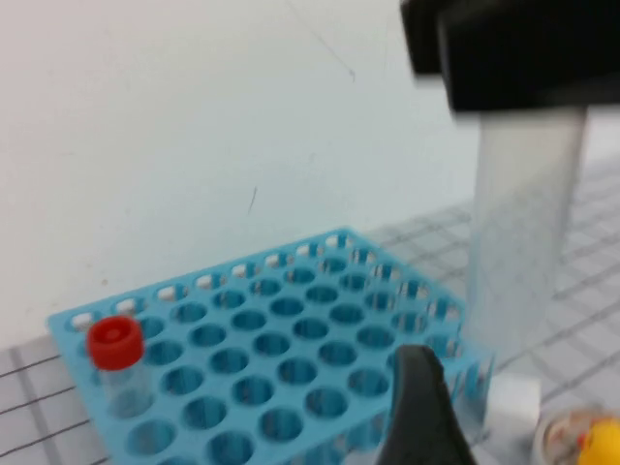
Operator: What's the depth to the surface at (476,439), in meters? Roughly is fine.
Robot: 0.42 meters
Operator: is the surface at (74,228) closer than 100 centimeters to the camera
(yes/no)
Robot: Yes
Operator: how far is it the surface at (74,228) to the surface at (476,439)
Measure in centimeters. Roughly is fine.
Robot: 35 centimeters
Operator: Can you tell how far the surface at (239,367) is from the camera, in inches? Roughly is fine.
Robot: 16 inches
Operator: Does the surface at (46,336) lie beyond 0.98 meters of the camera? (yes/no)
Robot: No
